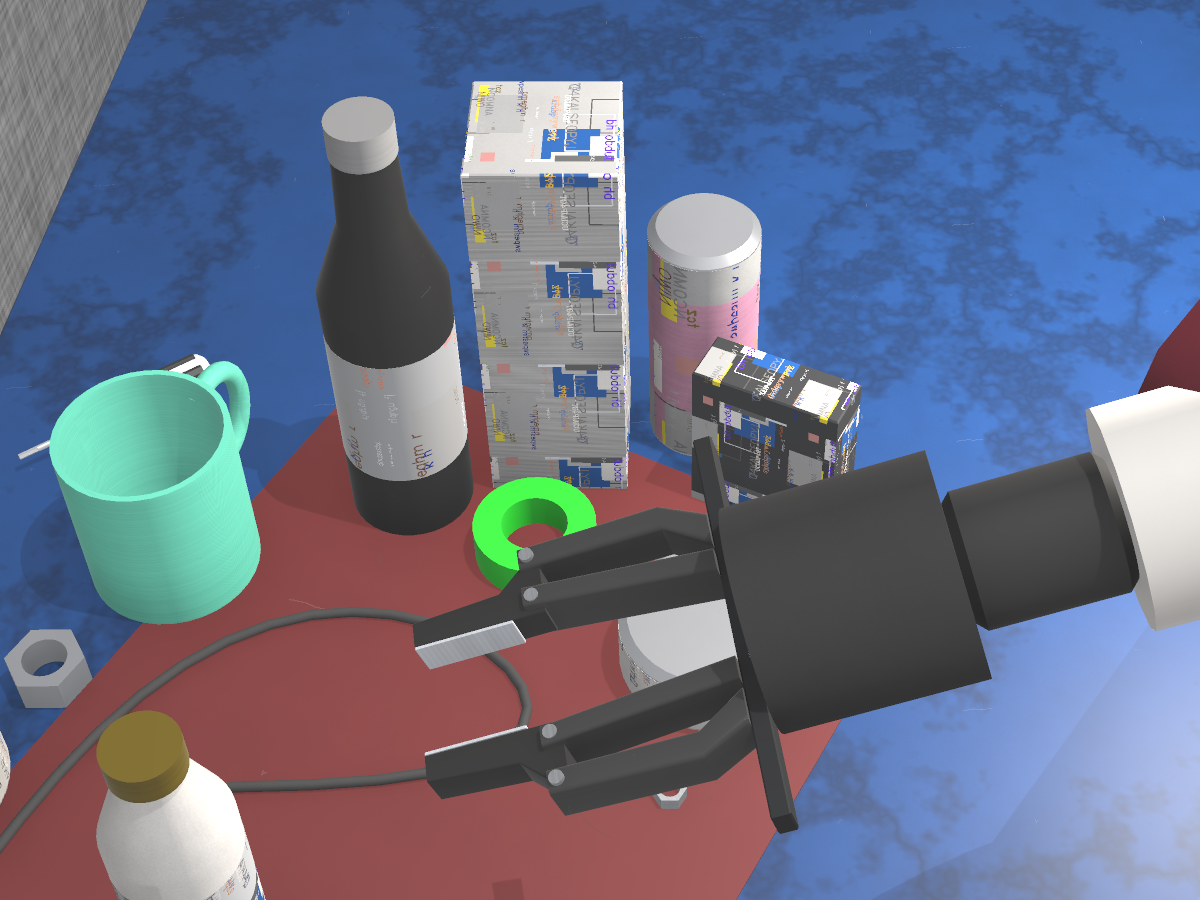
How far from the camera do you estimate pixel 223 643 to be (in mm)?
925

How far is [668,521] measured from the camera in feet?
2.002

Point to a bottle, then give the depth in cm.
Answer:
(168, 818), 70.3 cm

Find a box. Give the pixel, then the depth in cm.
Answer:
(771, 421), 91.5 cm

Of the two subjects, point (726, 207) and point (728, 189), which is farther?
point (728, 189)

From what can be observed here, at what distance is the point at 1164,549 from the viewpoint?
21.36 inches

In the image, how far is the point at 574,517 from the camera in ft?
3.121

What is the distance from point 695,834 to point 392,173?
1.013ft

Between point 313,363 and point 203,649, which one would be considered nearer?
point 203,649

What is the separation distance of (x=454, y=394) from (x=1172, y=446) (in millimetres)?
442

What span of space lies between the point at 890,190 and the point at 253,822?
520 mm

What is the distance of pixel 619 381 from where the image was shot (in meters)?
0.931

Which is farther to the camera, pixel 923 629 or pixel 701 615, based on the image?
pixel 701 615

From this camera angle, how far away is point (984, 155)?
115.5cm

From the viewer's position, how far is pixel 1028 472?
57.3cm

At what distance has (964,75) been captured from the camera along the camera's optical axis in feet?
3.959

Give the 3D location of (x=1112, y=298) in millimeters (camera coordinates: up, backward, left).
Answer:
(81, -1071, -275)

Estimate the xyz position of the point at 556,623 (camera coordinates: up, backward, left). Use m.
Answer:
(-0.054, -0.617, 0.013)

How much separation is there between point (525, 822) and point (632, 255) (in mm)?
368
